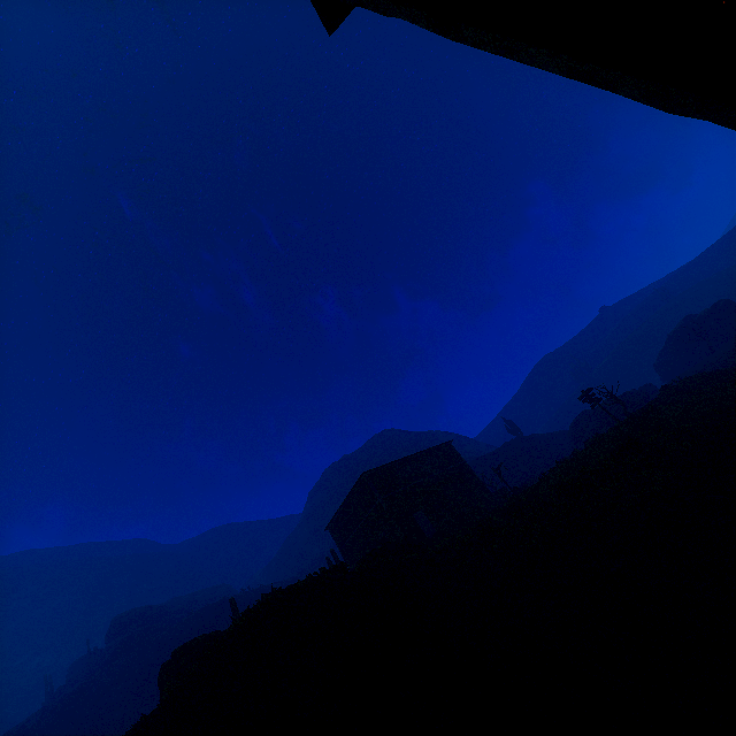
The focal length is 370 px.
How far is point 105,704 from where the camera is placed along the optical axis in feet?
121

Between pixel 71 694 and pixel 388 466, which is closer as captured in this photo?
pixel 388 466

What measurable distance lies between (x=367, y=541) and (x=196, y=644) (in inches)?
539

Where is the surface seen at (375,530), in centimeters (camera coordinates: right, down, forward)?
(53, 1157, 2616)

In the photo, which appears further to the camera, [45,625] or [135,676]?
[45,625]

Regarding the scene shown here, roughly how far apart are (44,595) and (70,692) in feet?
177

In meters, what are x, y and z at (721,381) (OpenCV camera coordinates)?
(20.78, 0.78, 21.62)

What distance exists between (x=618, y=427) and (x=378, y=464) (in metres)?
50.2

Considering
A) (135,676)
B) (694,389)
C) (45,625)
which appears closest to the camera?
(694,389)

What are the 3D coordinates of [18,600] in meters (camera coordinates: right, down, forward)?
(-73.92, 49.32, 77.94)

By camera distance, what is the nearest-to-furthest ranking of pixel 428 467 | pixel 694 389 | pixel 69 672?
pixel 694 389 < pixel 428 467 < pixel 69 672

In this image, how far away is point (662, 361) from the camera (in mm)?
48875

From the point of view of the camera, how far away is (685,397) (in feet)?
69.5

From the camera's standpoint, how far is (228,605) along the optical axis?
45.6m

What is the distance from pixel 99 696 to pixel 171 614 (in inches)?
515

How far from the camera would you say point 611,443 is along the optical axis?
63.6 ft

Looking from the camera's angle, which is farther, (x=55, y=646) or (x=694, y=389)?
(x=55, y=646)

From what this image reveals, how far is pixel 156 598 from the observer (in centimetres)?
7725

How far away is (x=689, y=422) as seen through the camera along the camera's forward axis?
51.1 feet

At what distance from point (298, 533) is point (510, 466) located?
4397 cm

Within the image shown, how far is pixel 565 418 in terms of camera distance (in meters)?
77.6

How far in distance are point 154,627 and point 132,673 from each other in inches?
322

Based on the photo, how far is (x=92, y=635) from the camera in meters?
64.4
